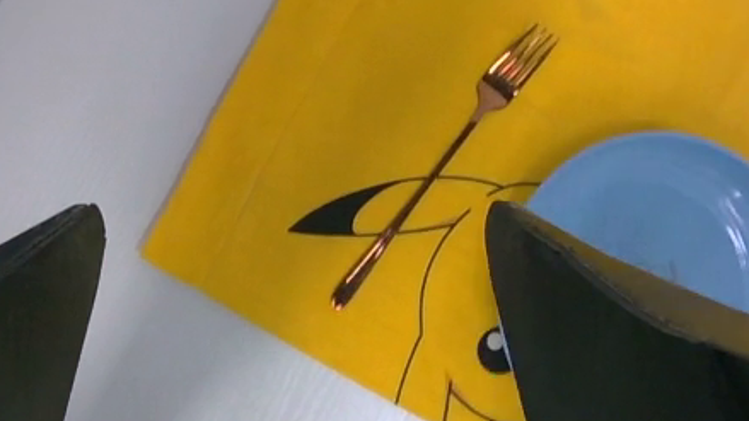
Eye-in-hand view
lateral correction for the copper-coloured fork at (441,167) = right
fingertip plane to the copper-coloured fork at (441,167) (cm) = 17
